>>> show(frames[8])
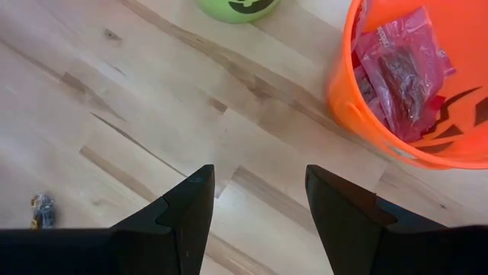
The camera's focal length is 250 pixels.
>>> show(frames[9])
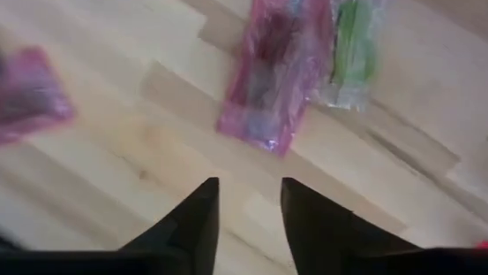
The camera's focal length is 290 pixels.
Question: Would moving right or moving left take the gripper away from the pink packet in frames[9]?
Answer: right

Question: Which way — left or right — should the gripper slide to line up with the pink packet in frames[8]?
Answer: right

